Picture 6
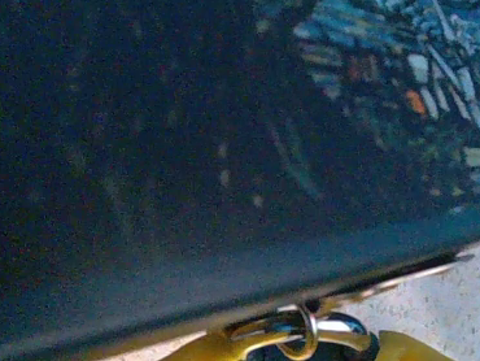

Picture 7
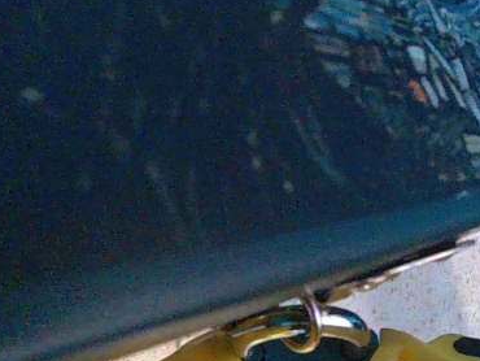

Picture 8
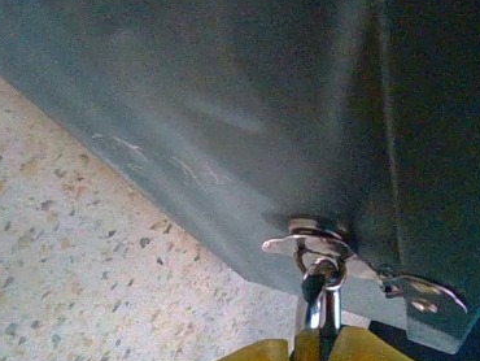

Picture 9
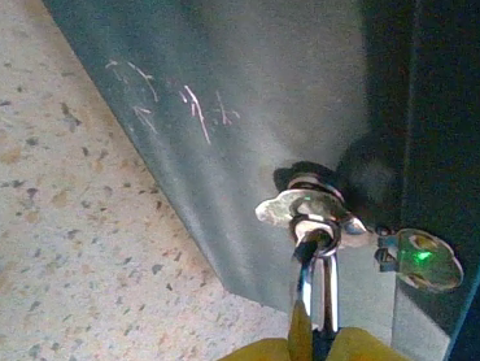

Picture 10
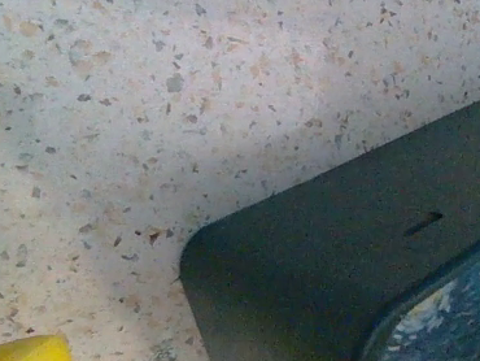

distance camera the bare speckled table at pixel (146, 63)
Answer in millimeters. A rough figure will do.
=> 128 mm
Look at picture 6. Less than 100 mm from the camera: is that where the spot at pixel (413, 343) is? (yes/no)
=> yes
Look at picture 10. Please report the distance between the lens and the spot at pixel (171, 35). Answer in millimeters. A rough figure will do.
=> 130 mm
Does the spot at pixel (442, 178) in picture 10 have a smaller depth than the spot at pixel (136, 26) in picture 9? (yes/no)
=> no
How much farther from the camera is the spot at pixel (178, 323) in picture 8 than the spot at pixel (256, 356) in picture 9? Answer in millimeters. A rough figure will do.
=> 94 mm
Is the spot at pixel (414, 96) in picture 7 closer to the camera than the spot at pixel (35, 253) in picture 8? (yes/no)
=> yes
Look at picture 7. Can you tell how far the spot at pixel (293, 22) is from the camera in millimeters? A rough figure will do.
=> 61 mm
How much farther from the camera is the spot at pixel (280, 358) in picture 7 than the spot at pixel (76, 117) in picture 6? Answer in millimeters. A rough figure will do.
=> 38 mm
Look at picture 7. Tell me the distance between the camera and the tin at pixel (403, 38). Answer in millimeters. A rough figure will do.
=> 72 mm
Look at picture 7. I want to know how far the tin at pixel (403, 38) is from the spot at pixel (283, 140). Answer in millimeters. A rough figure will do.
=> 32 mm
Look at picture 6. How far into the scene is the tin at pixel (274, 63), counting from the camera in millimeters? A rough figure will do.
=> 53 mm
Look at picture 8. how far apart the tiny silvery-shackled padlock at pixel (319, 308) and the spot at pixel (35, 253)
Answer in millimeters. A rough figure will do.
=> 61 mm
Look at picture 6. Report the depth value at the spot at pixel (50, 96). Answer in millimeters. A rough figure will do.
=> 43 mm
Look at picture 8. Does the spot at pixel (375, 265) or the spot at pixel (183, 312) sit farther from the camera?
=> the spot at pixel (183, 312)
